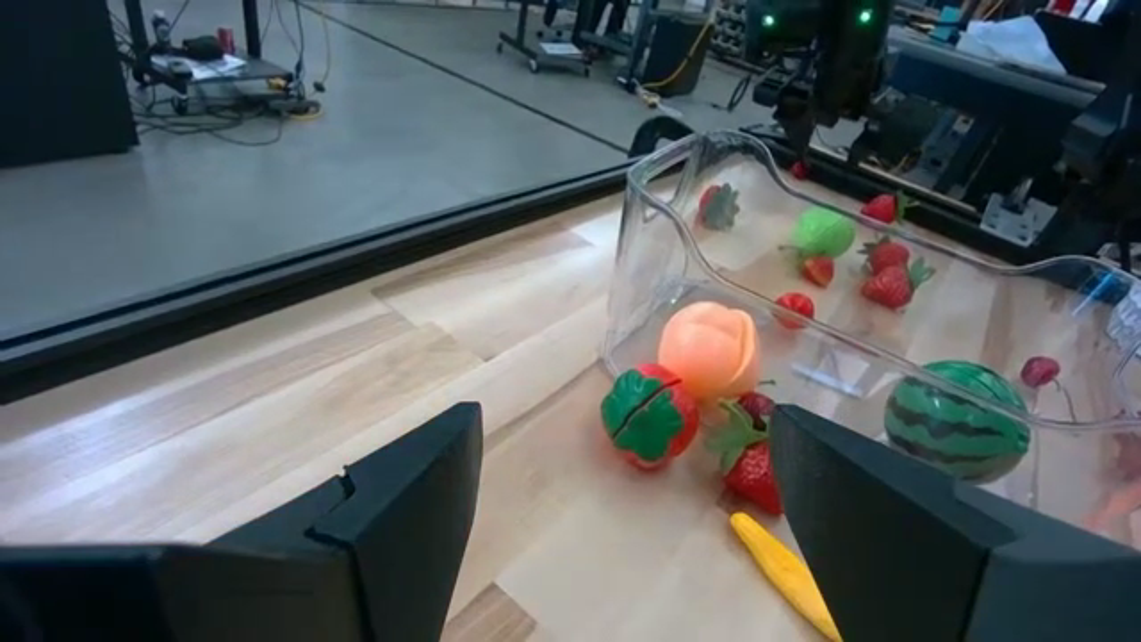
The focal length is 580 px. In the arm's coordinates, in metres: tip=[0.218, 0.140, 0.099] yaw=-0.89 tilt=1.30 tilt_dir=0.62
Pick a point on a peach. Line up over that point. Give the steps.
Peach: pixel (708, 348)
Where the gripper would land: below the image
Error right in the image ≈ 0.070 m
Error up in the image ≈ 0.142 m
Image right, in the arm's axes = (cos(yaw), sin(yaw)) = (cos(-0.89), sin(-0.89)) = (0.629, -0.777)
Image up, in the arm's axes = (-sin(yaw), cos(yaw)) = (0.777, 0.629)
Move = error right · image right + error up · image up = 0.070 · (0.629, -0.777) + 0.142 · (0.777, 0.629) = (0.154, 0.035) m
Target = tip + move = (0.218, 0.140) + (0.154, 0.035) = (0.372, 0.175) m
Length of the move = √(0.154² + 0.035²) = 0.158 m
Lined up before moving (within 0.02 m)? 0.158 ≥ 0.02, so no
